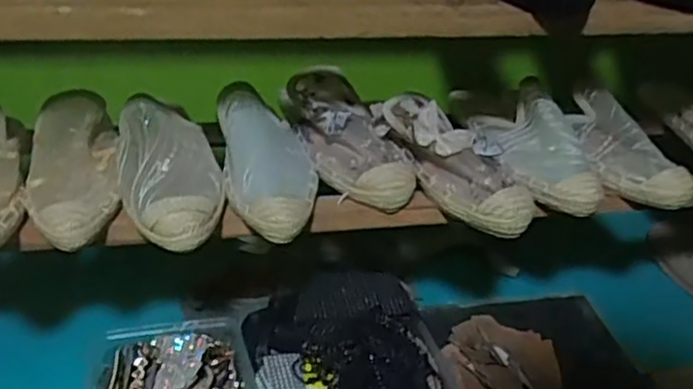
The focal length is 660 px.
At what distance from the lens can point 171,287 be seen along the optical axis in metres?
0.817

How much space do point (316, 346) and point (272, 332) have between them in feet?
0.165

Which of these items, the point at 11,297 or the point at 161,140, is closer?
the point at 161,140

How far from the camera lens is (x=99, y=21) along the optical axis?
1.539 feet

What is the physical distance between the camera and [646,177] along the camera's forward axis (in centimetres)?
63.5

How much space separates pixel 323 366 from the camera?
0.664 m

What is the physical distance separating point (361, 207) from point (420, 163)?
0.075 meters

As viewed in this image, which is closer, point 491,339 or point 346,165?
point 346,165

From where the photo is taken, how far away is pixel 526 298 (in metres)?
0.891

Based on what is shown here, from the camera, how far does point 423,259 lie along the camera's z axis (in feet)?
3.160

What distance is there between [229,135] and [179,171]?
0.075 m

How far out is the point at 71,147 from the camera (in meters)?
0.557

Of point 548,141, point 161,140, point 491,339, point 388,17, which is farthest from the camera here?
point 491,339

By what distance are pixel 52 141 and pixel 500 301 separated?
585 millimetres

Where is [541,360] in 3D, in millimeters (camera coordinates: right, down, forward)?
(231, 196, 784)

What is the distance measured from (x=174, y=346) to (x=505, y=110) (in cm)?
47.0

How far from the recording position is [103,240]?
576mm

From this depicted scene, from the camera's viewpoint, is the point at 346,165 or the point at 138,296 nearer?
the point at 346,165

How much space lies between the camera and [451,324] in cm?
85.7

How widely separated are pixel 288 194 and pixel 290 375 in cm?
19.9

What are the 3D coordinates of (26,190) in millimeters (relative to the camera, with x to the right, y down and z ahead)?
(-269, -3, 557)

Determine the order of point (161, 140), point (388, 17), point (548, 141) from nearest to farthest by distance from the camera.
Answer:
point (388, 17)
point (161, 140)
point (548, 141)

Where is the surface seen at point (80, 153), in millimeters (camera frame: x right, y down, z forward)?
(-224, -35, 560)
